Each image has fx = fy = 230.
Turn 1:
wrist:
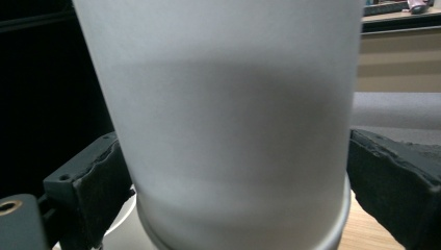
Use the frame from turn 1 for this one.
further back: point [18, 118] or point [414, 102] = Point [414, 102]
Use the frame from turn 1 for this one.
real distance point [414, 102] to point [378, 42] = 95.3 centimetres
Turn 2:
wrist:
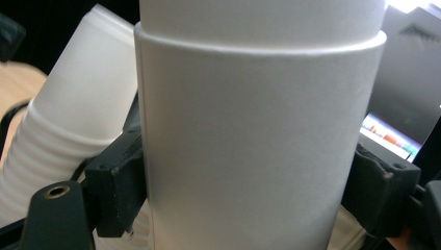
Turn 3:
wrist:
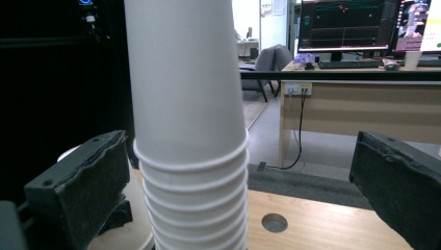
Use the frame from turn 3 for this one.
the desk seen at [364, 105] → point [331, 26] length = 59.7 centimetres
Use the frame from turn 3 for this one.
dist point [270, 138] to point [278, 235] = 190.7 centimetres
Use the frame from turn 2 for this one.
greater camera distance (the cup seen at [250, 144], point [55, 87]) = Point [55, 87]
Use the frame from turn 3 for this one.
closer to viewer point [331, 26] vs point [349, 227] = Point [349, 227]
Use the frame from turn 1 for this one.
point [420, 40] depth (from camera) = 116.9 centimetres
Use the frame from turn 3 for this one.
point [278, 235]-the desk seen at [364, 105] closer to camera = Point [278, 235]
